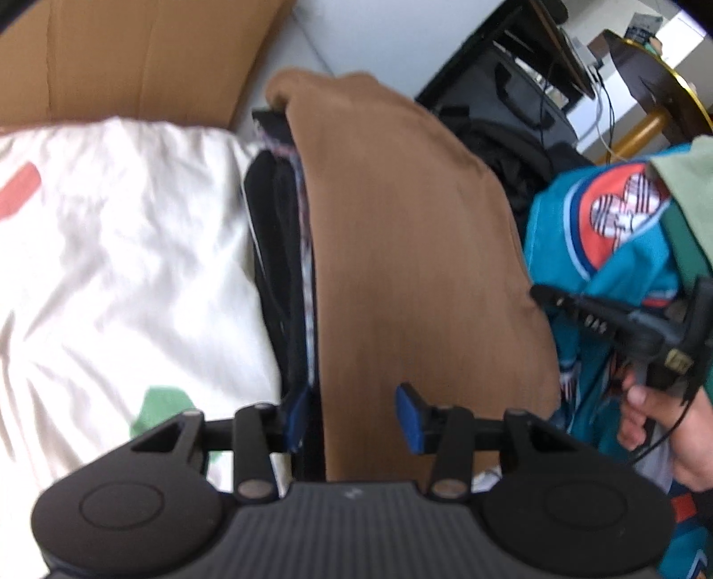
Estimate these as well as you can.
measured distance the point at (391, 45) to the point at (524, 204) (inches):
9.4
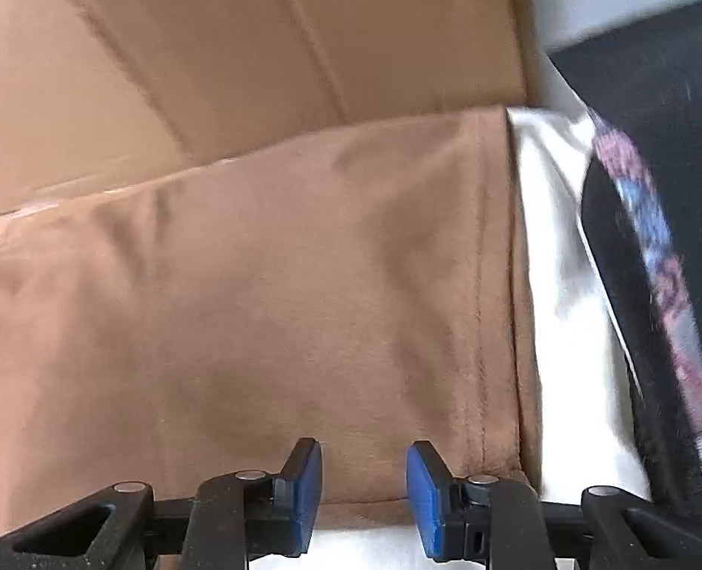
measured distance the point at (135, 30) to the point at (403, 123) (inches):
6.8
